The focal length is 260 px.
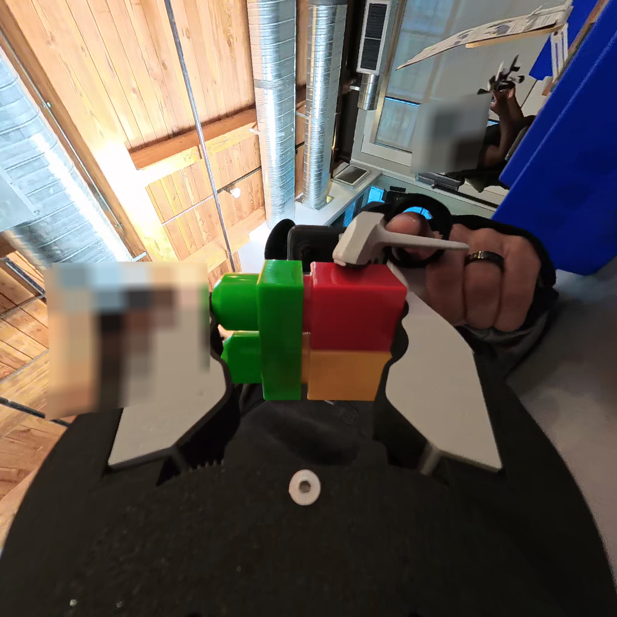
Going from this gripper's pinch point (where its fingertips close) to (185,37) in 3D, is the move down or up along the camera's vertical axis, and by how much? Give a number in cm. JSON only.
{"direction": "up", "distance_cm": 230.2}

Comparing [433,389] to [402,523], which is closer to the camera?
[402,523]

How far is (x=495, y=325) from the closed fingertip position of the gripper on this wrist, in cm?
12.8

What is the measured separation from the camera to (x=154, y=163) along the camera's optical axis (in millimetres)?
2189

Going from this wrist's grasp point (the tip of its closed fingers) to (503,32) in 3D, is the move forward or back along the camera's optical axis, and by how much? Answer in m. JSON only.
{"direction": "forward", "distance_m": 0.634}

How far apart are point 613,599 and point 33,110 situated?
191.7 centimetres

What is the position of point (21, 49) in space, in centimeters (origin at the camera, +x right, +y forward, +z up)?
(-142.0, 127.9, 128.2)

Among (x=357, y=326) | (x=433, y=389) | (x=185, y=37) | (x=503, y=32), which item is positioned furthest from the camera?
(x=185, y=37)

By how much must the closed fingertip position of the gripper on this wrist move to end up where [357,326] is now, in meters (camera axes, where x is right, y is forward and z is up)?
(0.022, -0.030, -0.018)

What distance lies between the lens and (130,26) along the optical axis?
1.896 metres

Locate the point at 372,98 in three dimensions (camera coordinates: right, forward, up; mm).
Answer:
(966, 3900, 3164)

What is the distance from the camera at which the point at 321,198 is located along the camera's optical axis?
13.131ft

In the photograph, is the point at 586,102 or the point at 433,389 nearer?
the point at 433,389

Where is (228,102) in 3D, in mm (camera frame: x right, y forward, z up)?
(-873, 2820, 2246)

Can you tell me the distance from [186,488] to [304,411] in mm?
402

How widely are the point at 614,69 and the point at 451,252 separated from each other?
153mm

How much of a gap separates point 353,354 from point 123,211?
2374 mm

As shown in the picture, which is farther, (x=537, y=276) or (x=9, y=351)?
(x=9, y=351)

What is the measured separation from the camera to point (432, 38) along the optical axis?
368.3cm

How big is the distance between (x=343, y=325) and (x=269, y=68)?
3144 mm

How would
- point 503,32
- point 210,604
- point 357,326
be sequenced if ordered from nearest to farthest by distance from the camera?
point 210,604 < point 357,326 < point 503,32

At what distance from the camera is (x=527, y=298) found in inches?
6.06

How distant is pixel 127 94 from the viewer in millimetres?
2051

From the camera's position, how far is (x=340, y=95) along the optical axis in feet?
12.533

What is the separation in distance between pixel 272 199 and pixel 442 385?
141.12 inches

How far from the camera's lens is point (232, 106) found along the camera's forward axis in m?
2.878

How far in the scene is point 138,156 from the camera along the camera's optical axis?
2.241 metres
